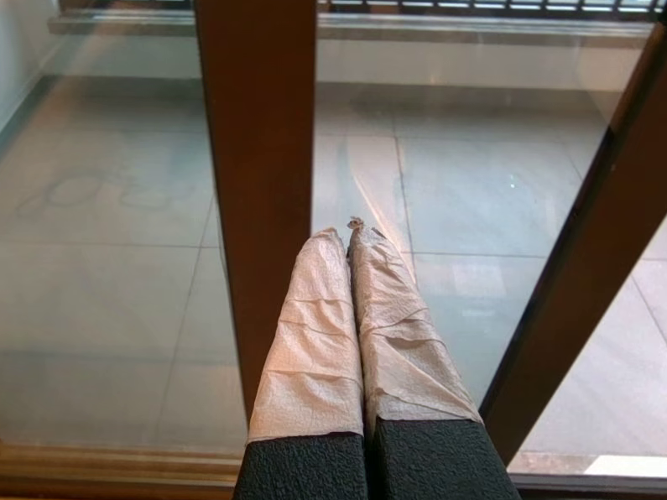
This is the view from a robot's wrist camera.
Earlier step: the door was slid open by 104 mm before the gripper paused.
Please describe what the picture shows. Two dark gripper fingers wrapped in beige tape are in front of brown-framed glass panels, beyond which a pale tiled floor and a dark railing can be seen.
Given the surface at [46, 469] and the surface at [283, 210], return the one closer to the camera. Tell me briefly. It looks like the surface at [283, 210] is nearer.
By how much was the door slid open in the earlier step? By 104 mm.
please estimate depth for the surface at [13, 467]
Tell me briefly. I'd say 0.831 metres.
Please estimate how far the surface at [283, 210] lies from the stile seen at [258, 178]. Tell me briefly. It comes to 0.026 metres.
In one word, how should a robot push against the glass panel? Gently
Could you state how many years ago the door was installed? The photo cannot show that.
